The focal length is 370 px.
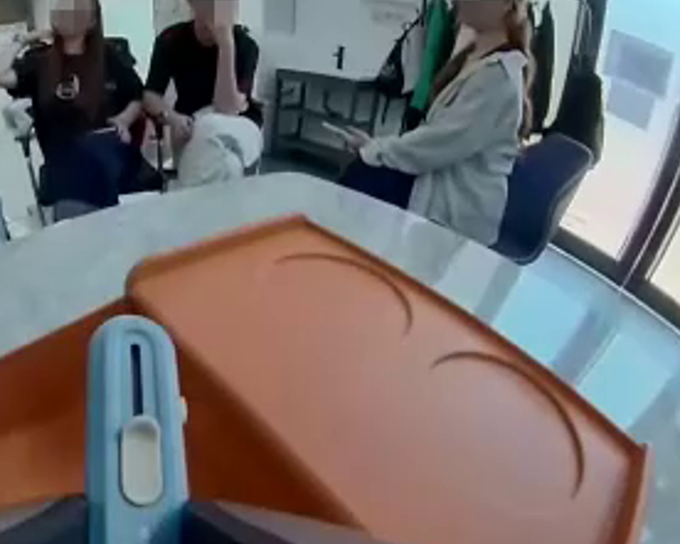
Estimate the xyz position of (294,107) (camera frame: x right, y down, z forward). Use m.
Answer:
(-0.232, -1.064, 2.421)

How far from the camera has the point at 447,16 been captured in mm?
1796

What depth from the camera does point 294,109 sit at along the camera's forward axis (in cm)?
242.6

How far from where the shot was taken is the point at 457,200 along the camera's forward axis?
1.084m

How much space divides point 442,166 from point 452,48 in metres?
1.164

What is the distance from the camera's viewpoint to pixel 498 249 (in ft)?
3.700

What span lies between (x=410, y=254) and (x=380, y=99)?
203.5 cm

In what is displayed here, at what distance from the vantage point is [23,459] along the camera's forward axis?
128 millimetres

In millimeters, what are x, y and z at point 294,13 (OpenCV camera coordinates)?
(-146, -1608, 2209)

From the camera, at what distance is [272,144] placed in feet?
8.409

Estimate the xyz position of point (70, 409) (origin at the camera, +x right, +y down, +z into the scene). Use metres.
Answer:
(-0.144, 0.078, 0.161)

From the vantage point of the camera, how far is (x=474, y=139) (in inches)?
38.44

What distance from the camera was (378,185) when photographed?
114.6cm

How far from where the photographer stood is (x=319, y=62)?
7.509ft
